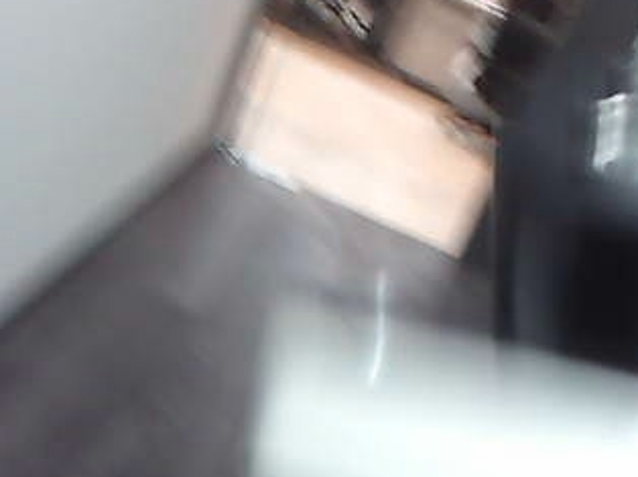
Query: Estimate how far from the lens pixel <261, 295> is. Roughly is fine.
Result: 2.8 metres from the camera.
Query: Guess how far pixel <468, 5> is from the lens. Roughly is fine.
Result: 3.3 metres, roughly.
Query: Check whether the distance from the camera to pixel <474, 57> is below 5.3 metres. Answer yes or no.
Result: Yes
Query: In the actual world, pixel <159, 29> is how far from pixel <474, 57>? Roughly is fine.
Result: I get 1.6 metres.
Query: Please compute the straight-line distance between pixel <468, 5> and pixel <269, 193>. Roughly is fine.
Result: approx 1.0 metres
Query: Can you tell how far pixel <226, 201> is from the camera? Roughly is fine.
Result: Depth: 3.3 metres.
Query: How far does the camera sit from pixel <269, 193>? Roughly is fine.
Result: The camera is 3.5 metres from pixel <269, 193>.
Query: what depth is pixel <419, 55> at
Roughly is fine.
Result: Approximately 3.4 metres.
